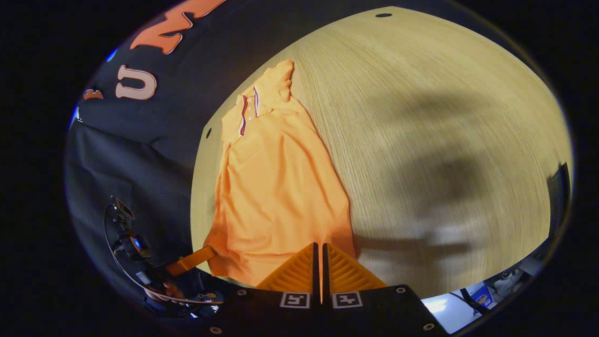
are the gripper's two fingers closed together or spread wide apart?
closed together
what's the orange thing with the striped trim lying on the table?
a piece of clothing
camera distance: pixel (236, 109) less than pixel (213, 94)?
Yes.
What depth would a depth sensor at the camera report for pixel (282, 284)? Report lengths in m. Round it.
Its depth is about 0.08 m.
Looking at this photo, is the spot seen at (277, 192) farther from the camera than pixel (406, 282)?
Yes.
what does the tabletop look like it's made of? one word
wood
